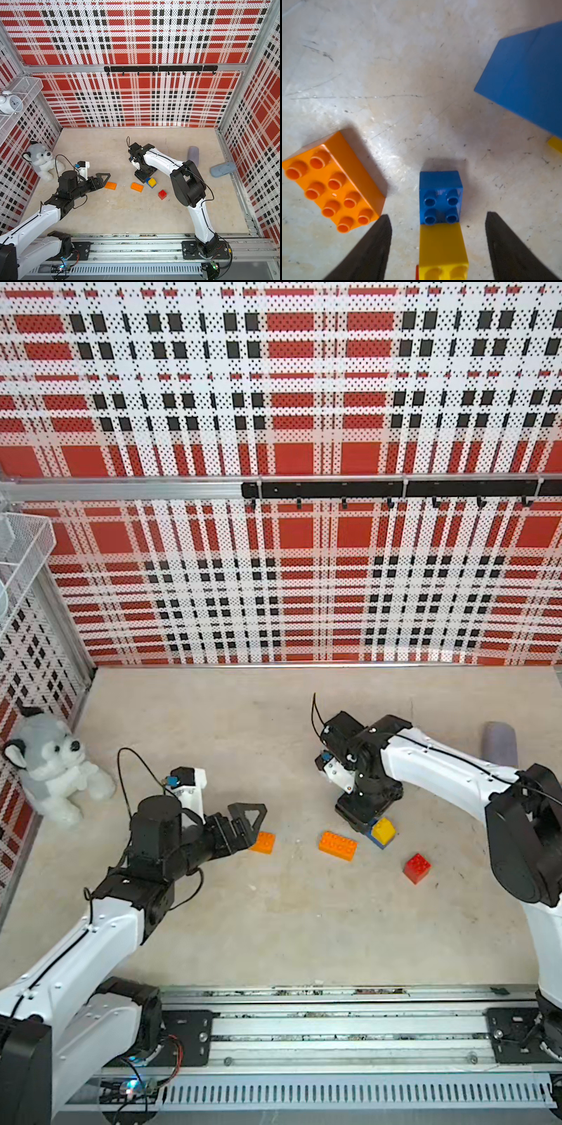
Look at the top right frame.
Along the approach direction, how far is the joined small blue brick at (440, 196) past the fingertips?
2 centimetres.
